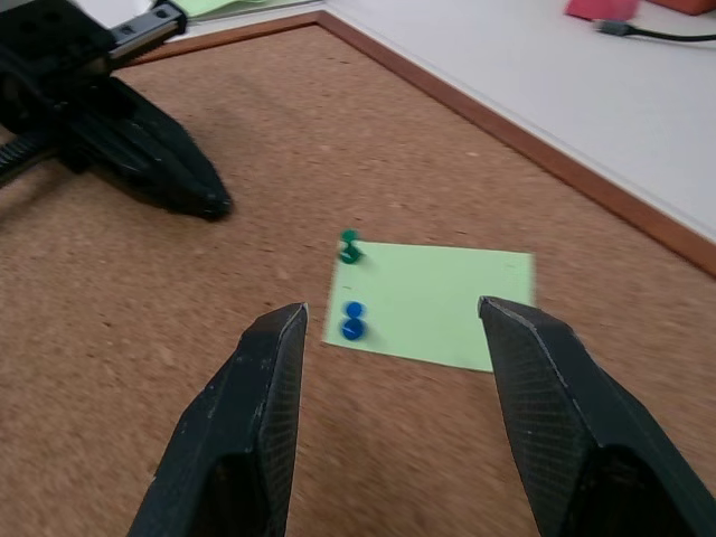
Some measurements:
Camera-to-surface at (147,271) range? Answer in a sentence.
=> From where the picture was taken, the surface at (147,271) is about 16.5 cm away.
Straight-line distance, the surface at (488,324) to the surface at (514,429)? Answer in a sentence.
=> The Euclidean distance from the surface at (488,324) to the surface at (514,429) measures 2.8 cm.
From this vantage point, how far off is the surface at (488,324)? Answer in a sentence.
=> Relative to the camera, the surface at (488,324) sits at a depth of 11.3 cm.
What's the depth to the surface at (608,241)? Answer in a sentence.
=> In camera coordinates, the surface at (608,241) has a depth of 18.8 cm.
